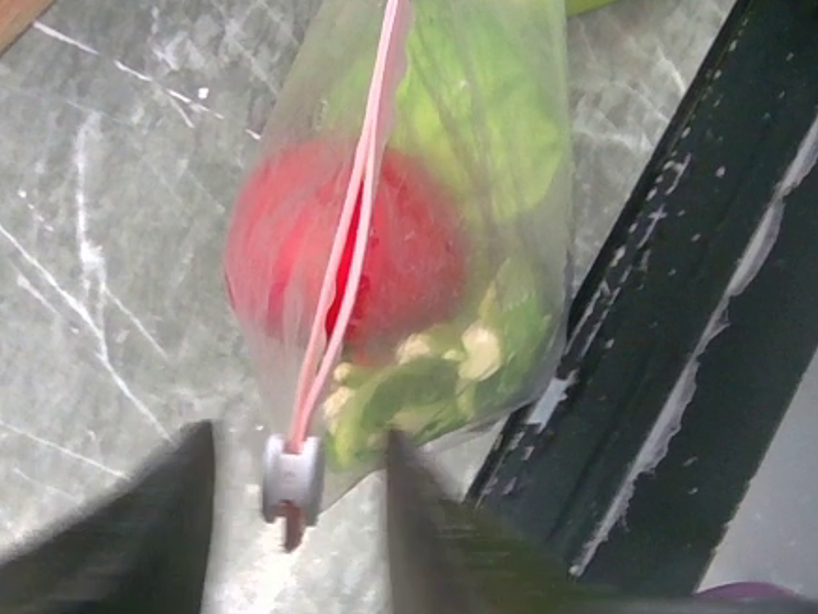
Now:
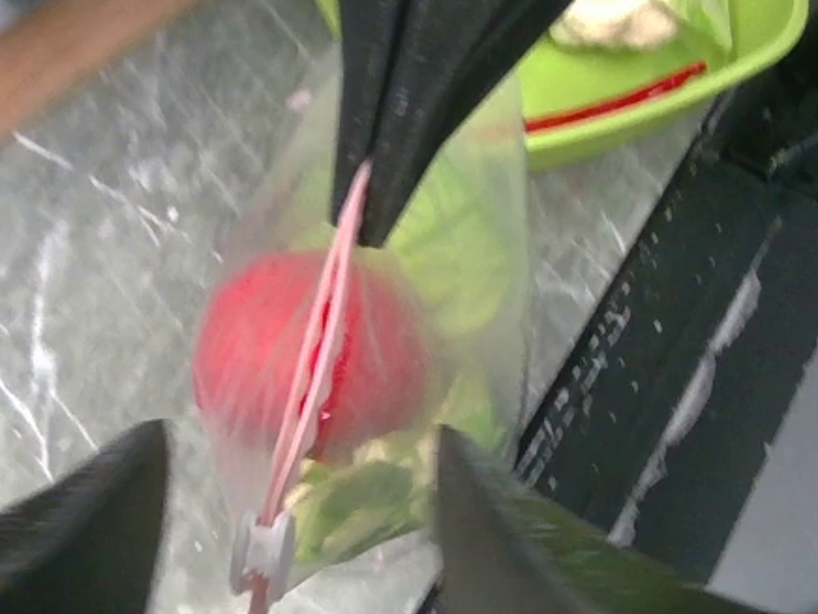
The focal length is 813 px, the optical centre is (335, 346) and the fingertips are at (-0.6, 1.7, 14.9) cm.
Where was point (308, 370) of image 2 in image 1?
[336, 279]
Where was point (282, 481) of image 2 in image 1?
[311, 401]
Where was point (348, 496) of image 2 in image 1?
[390, 396]
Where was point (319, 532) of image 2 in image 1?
[362, 435]
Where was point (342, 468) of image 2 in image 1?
[382, 368]
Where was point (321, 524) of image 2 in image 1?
[363, 427]
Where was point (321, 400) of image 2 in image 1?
[350, 310]
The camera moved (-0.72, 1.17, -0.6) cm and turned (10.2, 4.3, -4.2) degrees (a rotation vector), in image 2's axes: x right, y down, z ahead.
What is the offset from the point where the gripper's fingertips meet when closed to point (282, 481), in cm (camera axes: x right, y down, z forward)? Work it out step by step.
In image 1: (311, 401)
Lens distortion: small
Without the rotation = (311, 401) rotated by (-10.2, -4.3, 4.2) degrees = (238, 546)
Shift in y = 546 - 481 = 65 px
Pixels from centre = 546 - 346 = 200 px
Depth = (focal length * move down - pixels from centre * move ahead) / shift = (813 * 1.17 - 200 * (-0.6)) / 65 = (951.21 - (-120)) / 65 = 1071.21 / 65 = 16.5 cm
Right of the camera = (x - centre x) * depth / focal length = (282 - 335) * 16.5 / 813 = -1.1 cm
Down from the camera = (y - centre y) * depth / focal length = (481 - 346) * 16.5 / 813 = 2.7 cm
From the fingertips = (right, down, depth) - fingertips = (-1.1, 2.7, 16.5) - (-0.6, 1.7, 14.9) = (-0.5, 1.0, 1.6) cm
Would the fingertips close on that exact spot? no
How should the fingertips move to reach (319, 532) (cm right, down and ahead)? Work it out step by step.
In image 1: (362, 435)
Lens distortion: small
Without the rotation = (362, 435) rotated by (-10.2, -4.3, 4.2) degrees = (288, 586)
Shift in y = 586 - 532 = 54 px
Pixels from centre = 586 - 346 = 240 px
Depth = (focal length * move down - pixels from centre * move ahead) / shift = (813 * 1.17 - 240 * (-0.6)) / 54 = (951.21 - (-144)) / 54 = 1095.21 / 54 = 20.3 cm
Right of the camera = (x - centre x) * depth / focal length = (319 - 335) * 20.3 / 813 = -0.4 cm
Down from the camera = (y - centre y) * depth / focal length = (532 - 346) * 20.3 / 813 = 4.6 cm
From the fingertips = (right, down, depth) - fingertips = (-0.4, 4.6, 20.3) - (-0.6, 1.7, 14.9) = (0.2, 2.9, 5.4) cm
Would the fingertips close on that exact spot? no
